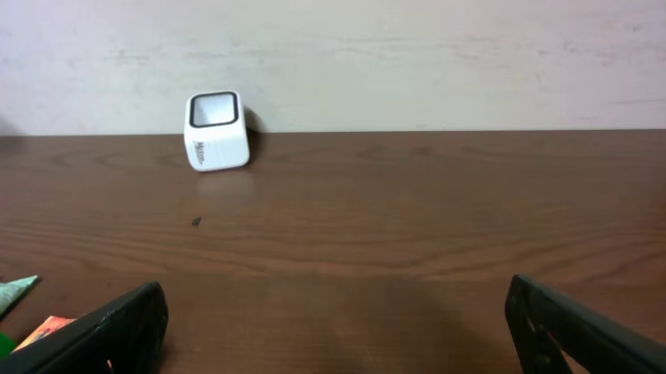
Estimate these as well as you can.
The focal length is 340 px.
Q: Where along the depth axis is the scanner seen at (216, 131), counting from the camera?
a: 47.4 cm
b: 24.7 cm
A: a
Q: Before the grasp: does the scanner seen at (216, 131) fit within a 4 cm grip aperture?
a: Yes
b: No
A: b
